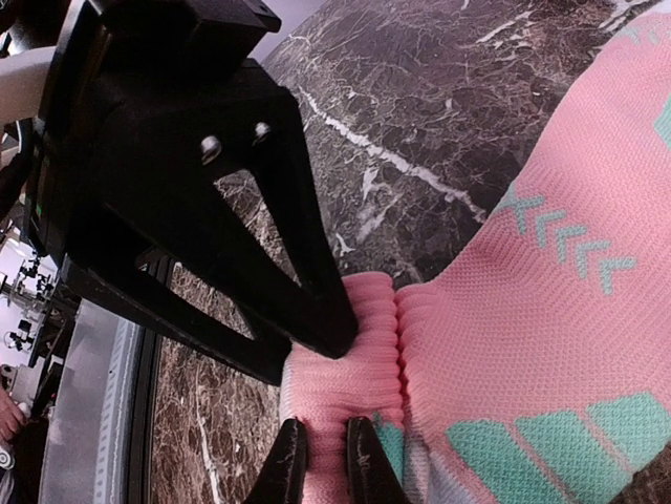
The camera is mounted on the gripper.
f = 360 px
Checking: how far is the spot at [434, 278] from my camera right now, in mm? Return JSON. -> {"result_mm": 115}
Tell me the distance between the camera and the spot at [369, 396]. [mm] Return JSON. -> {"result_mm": 92}
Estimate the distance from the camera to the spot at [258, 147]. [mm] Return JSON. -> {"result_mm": 101}
